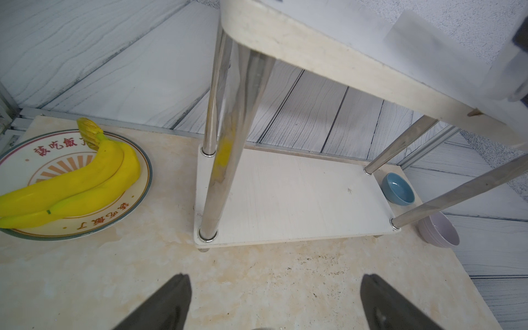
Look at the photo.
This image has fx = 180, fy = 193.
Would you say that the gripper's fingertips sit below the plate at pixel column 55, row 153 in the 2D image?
Yes.
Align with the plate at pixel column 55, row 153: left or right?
Aligning the TCP with the plate requires a shift to the left.
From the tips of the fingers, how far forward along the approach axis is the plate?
Depth-wise, along the approach, the plate lies in front of the fingers by 235 millimeters.
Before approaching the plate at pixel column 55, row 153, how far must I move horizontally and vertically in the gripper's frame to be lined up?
To line the gripper up with the plate at pixel column 55, row 153 in its own frame, it should move 366 millimeters left and 22 millimeters down.
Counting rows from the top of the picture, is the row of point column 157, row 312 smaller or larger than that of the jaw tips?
The row number is larger for point column 157, row 312.
